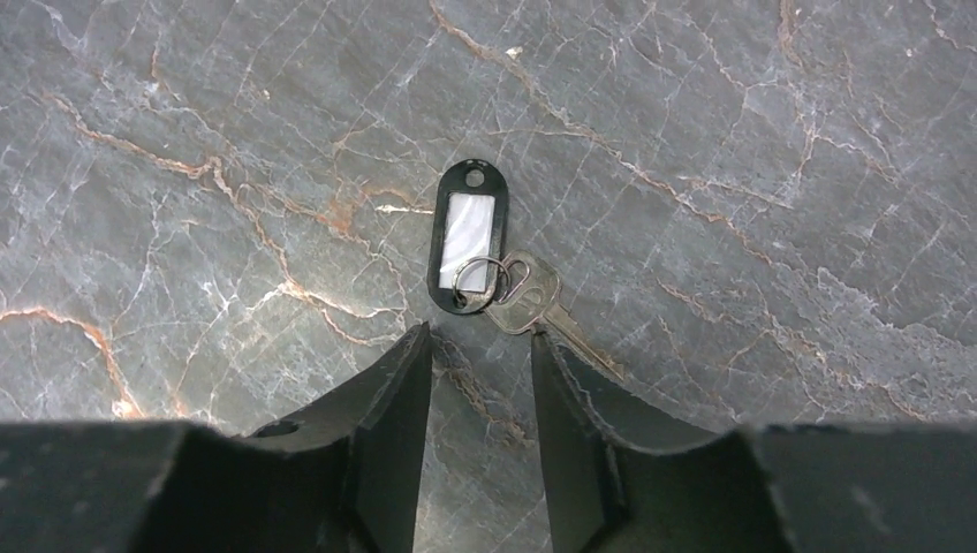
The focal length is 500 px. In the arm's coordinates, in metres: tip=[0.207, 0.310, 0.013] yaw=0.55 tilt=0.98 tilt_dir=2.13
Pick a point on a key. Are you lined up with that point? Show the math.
Key: pixel (534, 305)
Going straight down, the gripper lands at: (481, 333)
Error right in the image ≈ 0.016 m
Error up in the image ≈ 0.009 m
Image right, in the arm's axes = (cos(yaw), sin(yaw)) = (cos(0.55), sin(0.55)) = (0.853, 0.523)
Image up, in the arm's axes = (-sin(yaw), cos(yaw)) = (-0.523, 0.853)
Move = error right * image right + error up * image up = 0.016 * (0.853, 0.523) + 0.009 * (-0.523, 0.853) = (0.009, 0.016) m
Goal = tip + move = (0.207, 0.310) + (0.009, 0.016) = (0.216, 0.326) m
Distance to move = sqrt(0.009^2 + 0.016^2) = 0.018 m
Lined up (within 0.02 m)? 0.018 < 0.02, so yes
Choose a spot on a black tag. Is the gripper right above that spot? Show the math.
Black tag: pixel (466, 230)
Going straight down, the gripper lands at: (481, 333)
Error right in the image ≈ -0.005 m
Error up in the image ≈ 0.032 m
Image right, in the arm's axes = (cos(yaw), sin(yaw)) = (cos(0.55), sin(0.55)) = (0.853, 0.523)
Image up, in the arm's axes = (-sin(yaw), cos(yaw)) = (-0.523, 0.853)
Move = error right * image right + error up * image up = -0.005 * (0.853, 0.523) + 0.032 * (-0.523, 0.853) = (-0.021, 0.025) m
Goal = tip + move = (0.207, 0.310) + (-0.021, 0.025) = (0.186, 0.335) m
Distance to move = sqrt((-0.021)^2 + 0.025^2) = 0.033 m
Lined up (within 0.02 m)? 0.033 >= 0.02, so no
